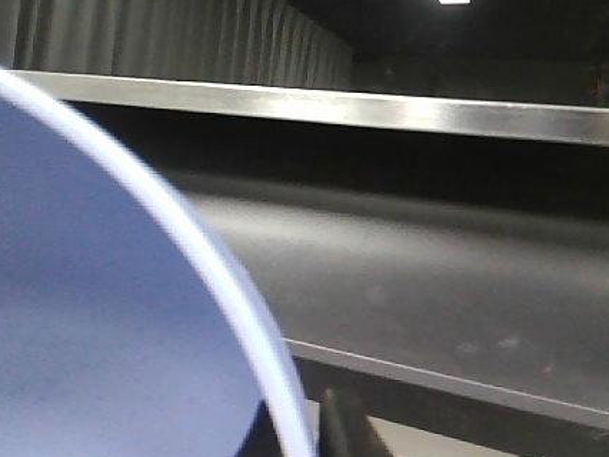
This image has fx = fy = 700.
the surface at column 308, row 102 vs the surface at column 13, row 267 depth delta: 20.1 centimetres
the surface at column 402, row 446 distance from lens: 36.2 centimetres
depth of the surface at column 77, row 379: 14.5 centimetres
